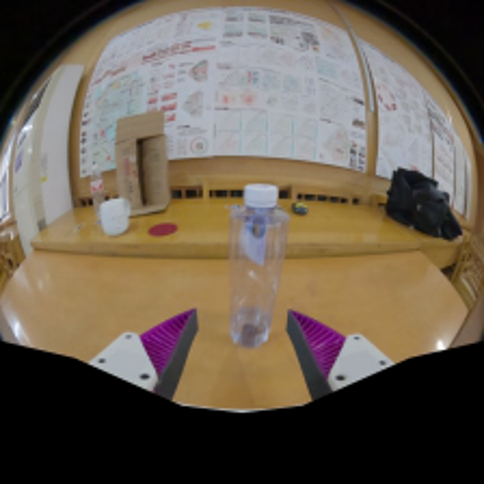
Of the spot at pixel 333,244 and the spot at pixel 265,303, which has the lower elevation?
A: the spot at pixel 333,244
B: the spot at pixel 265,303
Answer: A
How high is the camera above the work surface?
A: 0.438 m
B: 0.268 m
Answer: B
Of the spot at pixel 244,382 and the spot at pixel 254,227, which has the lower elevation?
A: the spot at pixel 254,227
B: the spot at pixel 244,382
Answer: B
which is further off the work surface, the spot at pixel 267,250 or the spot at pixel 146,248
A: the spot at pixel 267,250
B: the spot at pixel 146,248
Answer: A
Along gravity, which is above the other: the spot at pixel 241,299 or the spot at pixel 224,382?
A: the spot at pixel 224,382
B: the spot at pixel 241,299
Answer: B
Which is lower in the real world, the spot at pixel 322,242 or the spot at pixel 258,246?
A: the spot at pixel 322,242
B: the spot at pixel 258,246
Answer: A
